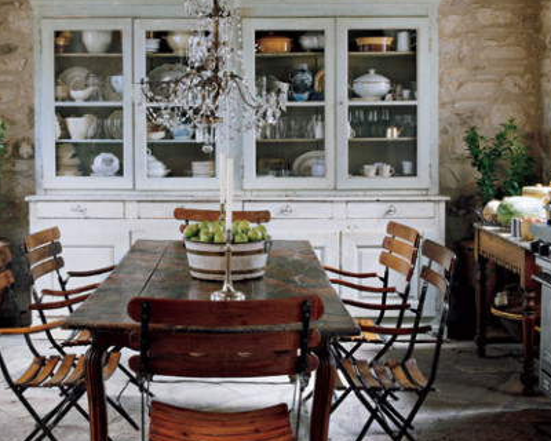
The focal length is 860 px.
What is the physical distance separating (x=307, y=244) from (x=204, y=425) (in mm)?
2110

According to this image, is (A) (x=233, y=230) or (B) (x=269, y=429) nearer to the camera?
(B) (x=269, y=429)

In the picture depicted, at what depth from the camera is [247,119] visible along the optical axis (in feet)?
20.2

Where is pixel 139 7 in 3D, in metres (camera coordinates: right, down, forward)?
(-0.99, -1.56, 6.22)

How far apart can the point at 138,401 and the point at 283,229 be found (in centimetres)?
194

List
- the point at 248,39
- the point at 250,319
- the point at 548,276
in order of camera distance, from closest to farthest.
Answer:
the point at 250,319 < the point at 548,276 < the point at 248,39

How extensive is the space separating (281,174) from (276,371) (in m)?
3.56

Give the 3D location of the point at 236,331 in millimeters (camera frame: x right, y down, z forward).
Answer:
(-134, 378, 2916)

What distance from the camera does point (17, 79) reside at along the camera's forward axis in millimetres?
6568

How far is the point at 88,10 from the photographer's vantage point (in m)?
6.20

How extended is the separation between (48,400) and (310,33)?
10.6 ft

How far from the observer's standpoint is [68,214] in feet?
20.1

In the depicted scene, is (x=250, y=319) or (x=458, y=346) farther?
(x=458, y=346)

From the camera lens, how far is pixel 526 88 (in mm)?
6735

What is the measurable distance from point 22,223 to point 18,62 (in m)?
1.26

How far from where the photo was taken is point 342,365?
3.73m

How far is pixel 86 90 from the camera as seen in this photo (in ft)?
20.7

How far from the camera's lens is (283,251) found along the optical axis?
4767mm

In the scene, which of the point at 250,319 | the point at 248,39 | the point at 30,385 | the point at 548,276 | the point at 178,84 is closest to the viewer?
the point at 250,319

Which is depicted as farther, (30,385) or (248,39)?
(248,39)

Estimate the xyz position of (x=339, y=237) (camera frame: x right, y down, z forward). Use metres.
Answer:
(0.46, 0.12, 6.22)

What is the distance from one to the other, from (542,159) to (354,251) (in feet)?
5.54

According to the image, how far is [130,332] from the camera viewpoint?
319 centimetres
